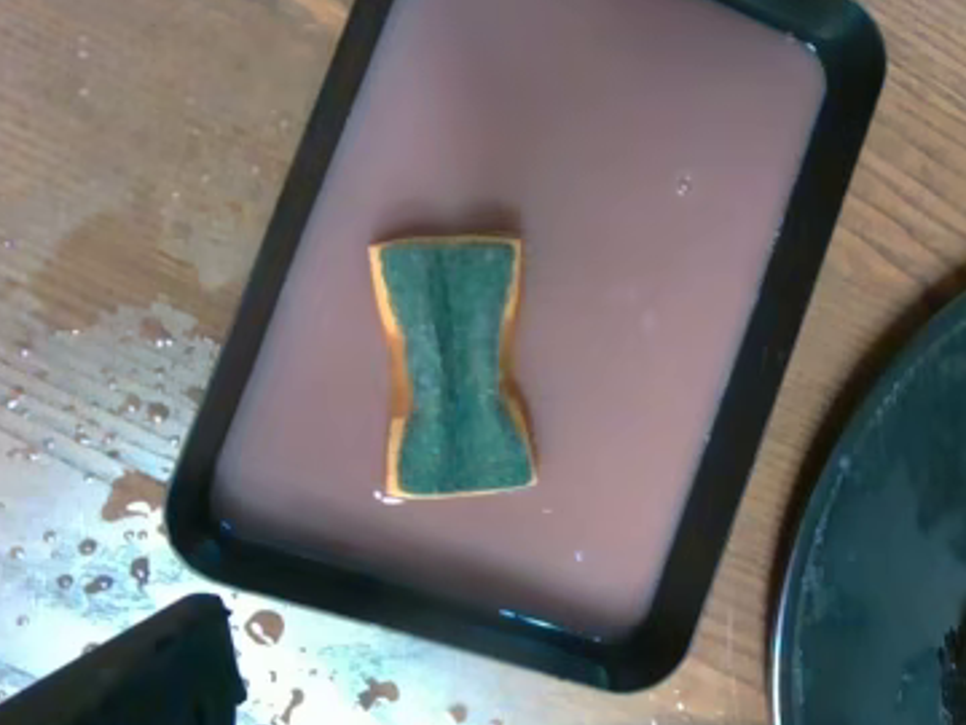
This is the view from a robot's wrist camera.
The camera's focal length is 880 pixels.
Input: The sponge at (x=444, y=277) — how far ahead of the fingertips along the approach axis? Use metres.
Output: 0.212
Input: The gripper must shift which way to line up with the sponge, left or right?
Output: left
